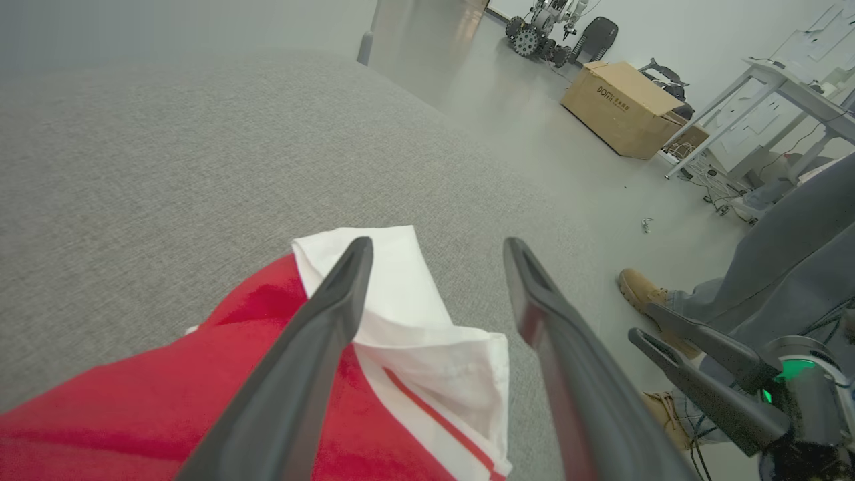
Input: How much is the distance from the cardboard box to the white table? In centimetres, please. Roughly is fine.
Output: 102 cm
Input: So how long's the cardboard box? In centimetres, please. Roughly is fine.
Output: 72 cm
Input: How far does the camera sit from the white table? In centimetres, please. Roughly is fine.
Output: 183 cm
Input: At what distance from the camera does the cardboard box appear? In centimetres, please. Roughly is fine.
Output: 193 cm
